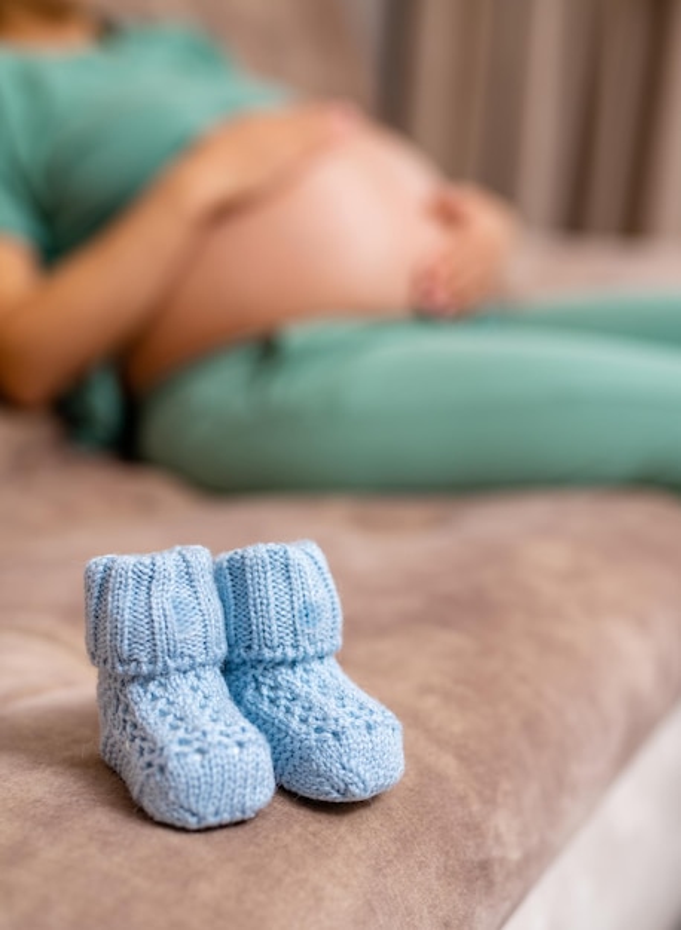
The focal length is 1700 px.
**Question:** The ribbed bootie cuff at column 153, row 612 is how far from the camera, in millimeters?
**Answer:** 572 millimeters.

**Question:** What's the range from the camera to the pair of blue booties, in millimeters?
**Answer:** 604 millimeters.

**Question:** Along the optical axis, what's the offset from the spot at pixel column 595, row 688 to the spot at pixel column 674, row 545, in millimeters?
**Answer:** 161 millimeters.

**Question:** What's the camera's distance to the spot at pixel column 202, row 669, in millimeters?
**Answer:** 582 millimeters.

**Question:** Estimate depth: the spot at pixel column 579, row 618. (Unit: millimeters)
**Answer:** 781 millimeters.

